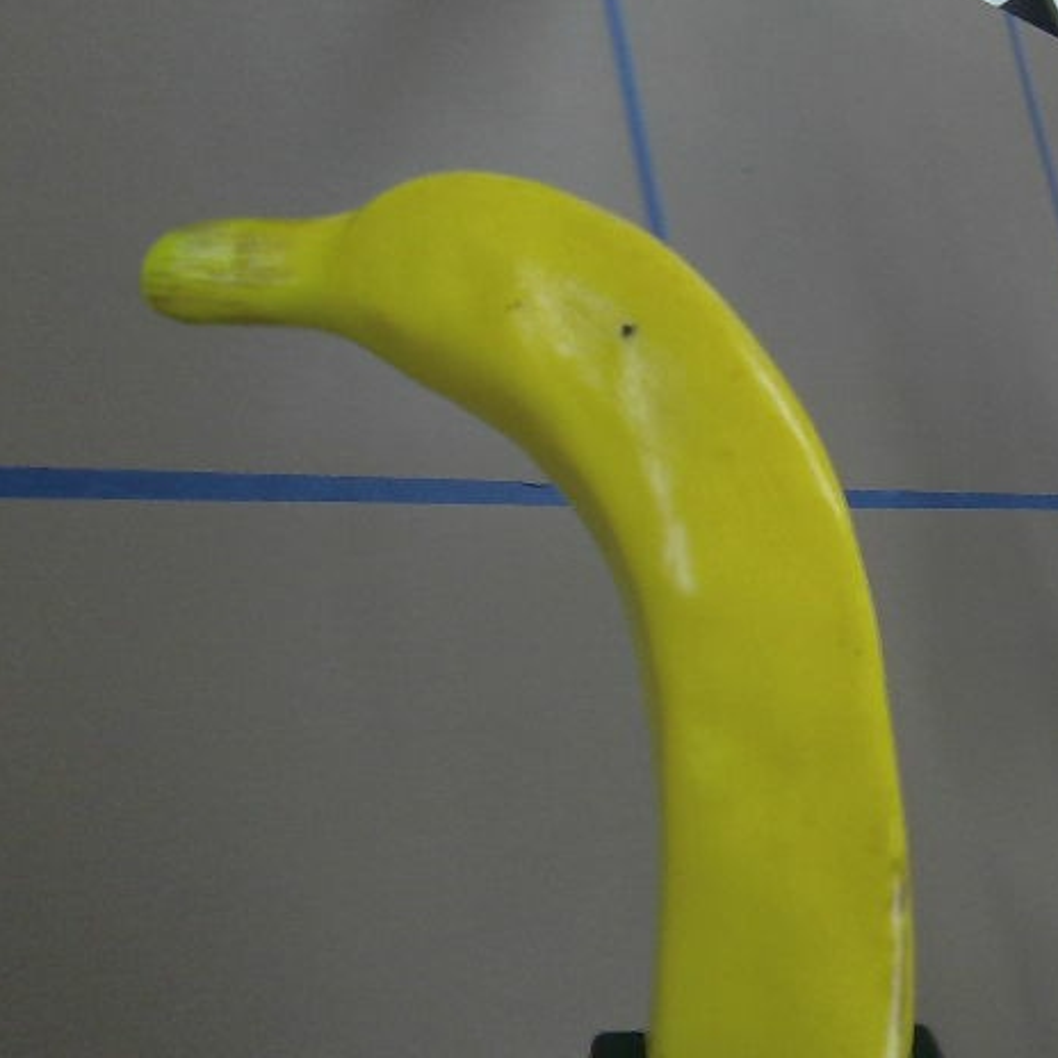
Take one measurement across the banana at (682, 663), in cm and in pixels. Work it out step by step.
True span ≈ 14.3 cm
Edge pixels: (374, 200), (911, 1007)
Apparent span = √((911 - 374)² + (1007 - 200)²) = 969 px
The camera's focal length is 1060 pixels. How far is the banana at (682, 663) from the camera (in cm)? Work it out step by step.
Distance from the camera = focal length × true span / apparent span = 1060 × 14.3 / 969 = 15.6 cm
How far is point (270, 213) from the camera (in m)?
0.406
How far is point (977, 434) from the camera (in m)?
0.683
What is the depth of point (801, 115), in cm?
64.5
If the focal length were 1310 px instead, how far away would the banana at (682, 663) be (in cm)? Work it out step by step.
Distance from the camera = focal length × true span / apparent span = 1310 × 14.3 / 969 = 19.3 cm
